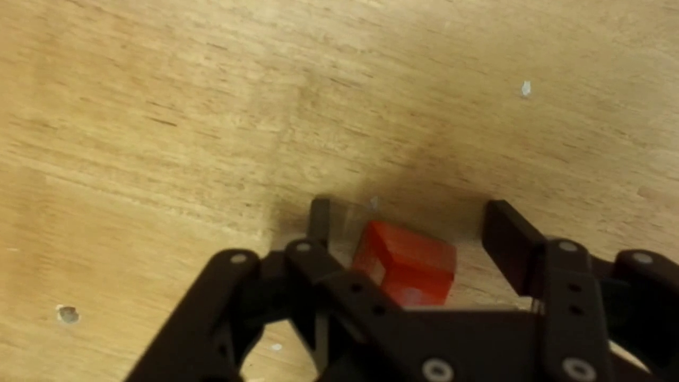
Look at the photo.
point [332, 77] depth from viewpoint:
0.15 m
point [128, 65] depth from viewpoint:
0.15 m
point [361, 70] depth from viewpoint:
0.15 m
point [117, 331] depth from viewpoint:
0.19 m
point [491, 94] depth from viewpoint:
0.15 m
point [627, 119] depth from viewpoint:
0.15 m
